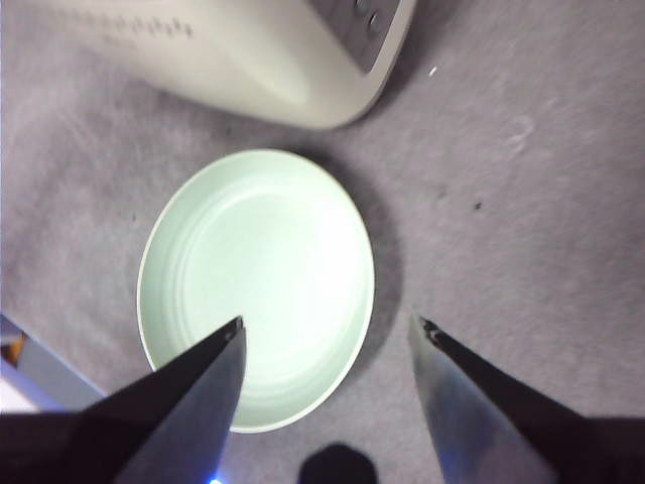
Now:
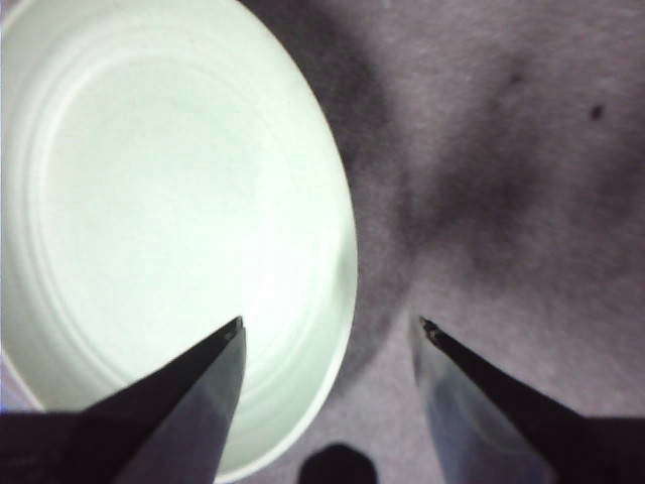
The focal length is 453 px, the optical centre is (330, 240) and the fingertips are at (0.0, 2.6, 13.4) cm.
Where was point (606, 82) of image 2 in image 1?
[480, 193]
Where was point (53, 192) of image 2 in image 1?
[193, 269]
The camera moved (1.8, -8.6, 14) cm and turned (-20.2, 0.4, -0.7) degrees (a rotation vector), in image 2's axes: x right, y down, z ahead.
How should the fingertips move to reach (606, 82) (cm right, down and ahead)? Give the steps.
Match in image 1: (480, 193)
Lens distortion: small
Corrected for the turn = (480, 193) rotated by (20.2, -0.4, 0.7) degrees = (494, 20)
Shift in x = 494 - 606 = -112 px
Pixels from centre = 494 - 330 = 164 px
Depth = (focal length · move right - pixels from centre · move ahead) / shift = (453 · 1.8 - 164 · 14) / (-112) = (815.4 - 2296) / (-112) = -1480.6 / (-112) = 13.2 cm
Right of the camera = (x - centre x) · depth / focal length = (606 - 330) · 13.2 / 453 = 8.0 cm
Down from the camera = (y - centre y) · depth / focal length = (82 - 240) · 13.2 / 453 = -4.6 cm
Offset = (right, down, depth) - fingertips = (8.0, -4.6, 13.2) - (0.0, 2.6, 13.4) = (8.0, -7.2, -0.2) cm
Is that point where the fingertips would close? no
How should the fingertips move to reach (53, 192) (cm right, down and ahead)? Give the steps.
Match in image 1: (193, 269)
Lens distortion: small
Corrected for the turn = (193, 269) rotated by (20.2, -0.4, 0.7) degrees = (184, 104)
Shift in x = 184 - 53 = 131 px
Pixels from centre = 184 - 330 = -146 px
Depth = (focal length · move right - pixels from centre · move ahead) / shift = (453 · 1.8 - (-146) · 14) / 131 = (815.4 - (-2044)) / 131 = 2859.4 / 131 = 21.8 cm
Right of the camera = (x - centre x) · depth / focal length = (53 - 330) · 21.8 / 453 = -13.3 cm
Down from the camera = (y - centre y) · depth / focal length = (192 - 240) · 21.8 / 453 = -2.3 cm
Offset = (right, down, depth) - fingertips = (-13.3, -2.3, 21.8) - (0.0, 2.6, 13.4) = (-13.3, -4.9, 8.4) cm
Is that point where the fingertips would close? no
